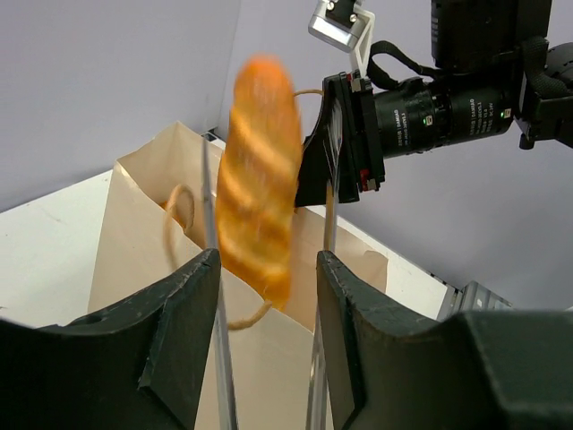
How far does the bag at column 271, row 351 lie from the point of view of this shot, in inches? Round it. About 10 in
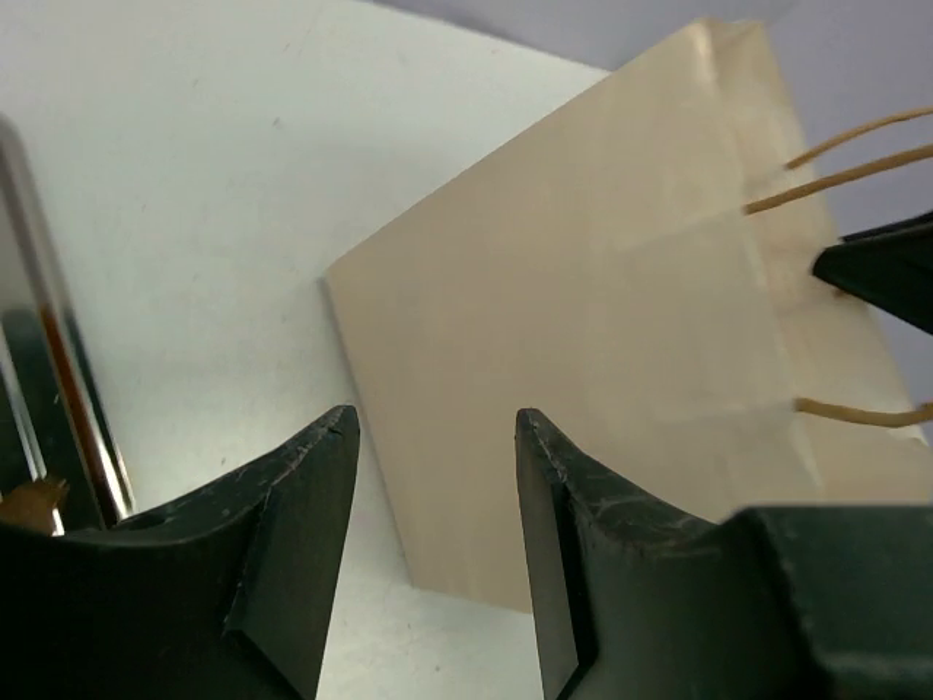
How far does the bag at column 594, row 280 lie from the point of view of this shot, in inches? Round it. About 10 in
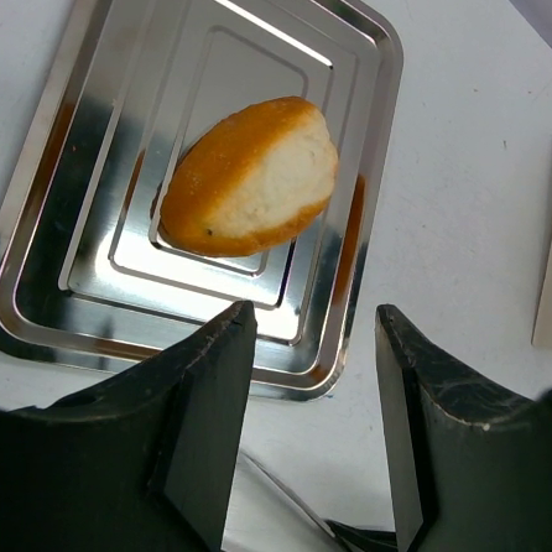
How far does the tray at column 173, row 43 lie from the point of view of this shot, in inches? Round it. About 14 in
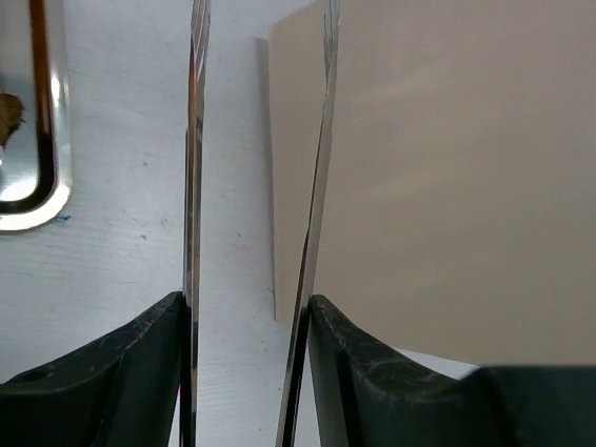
How far does the tray at column 6, row 41 lie from the point of view of this shot, in inches? Round it. About 10 in
